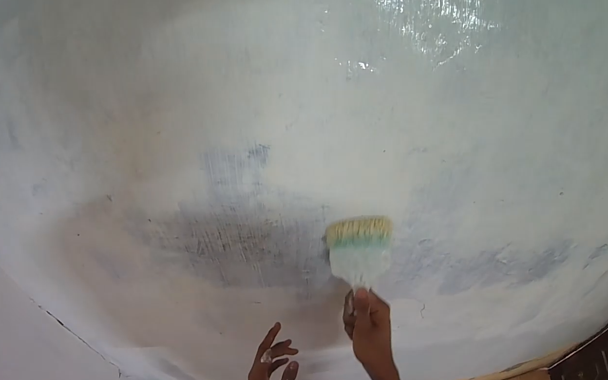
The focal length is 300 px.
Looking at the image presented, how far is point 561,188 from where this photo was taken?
0.956 feet

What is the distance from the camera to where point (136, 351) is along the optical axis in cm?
63.0

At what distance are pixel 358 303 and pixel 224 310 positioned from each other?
242 millimetres

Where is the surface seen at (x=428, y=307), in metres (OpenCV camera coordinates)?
(0.229, 0.208, 0.484)

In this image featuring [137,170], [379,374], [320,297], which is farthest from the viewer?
[320,297]

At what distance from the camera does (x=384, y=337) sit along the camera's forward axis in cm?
35.2

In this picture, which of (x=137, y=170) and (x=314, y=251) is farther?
(x=314, y=251)

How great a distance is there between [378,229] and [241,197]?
0.506ft

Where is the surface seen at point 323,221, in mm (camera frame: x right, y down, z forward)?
(22, 35, 332)

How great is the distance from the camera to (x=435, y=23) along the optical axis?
0.19 metres

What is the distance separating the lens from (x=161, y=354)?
2.123 ft

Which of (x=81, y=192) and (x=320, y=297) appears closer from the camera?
(x=81, y=192)

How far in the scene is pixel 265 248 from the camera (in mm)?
358

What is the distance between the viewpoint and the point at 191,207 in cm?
31.0

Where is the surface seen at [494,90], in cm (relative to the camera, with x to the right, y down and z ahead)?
(17.2, -9.9, 22.4)

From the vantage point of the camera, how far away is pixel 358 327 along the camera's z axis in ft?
1.15

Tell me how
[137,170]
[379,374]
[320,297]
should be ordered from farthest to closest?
[320,297]
[379,374]
[137,170]

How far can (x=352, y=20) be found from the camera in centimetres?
19.5

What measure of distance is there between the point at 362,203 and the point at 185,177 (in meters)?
0.18

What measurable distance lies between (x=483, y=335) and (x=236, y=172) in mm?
755

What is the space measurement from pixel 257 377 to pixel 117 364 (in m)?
0.69

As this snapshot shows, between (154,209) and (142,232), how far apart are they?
50 millimetres
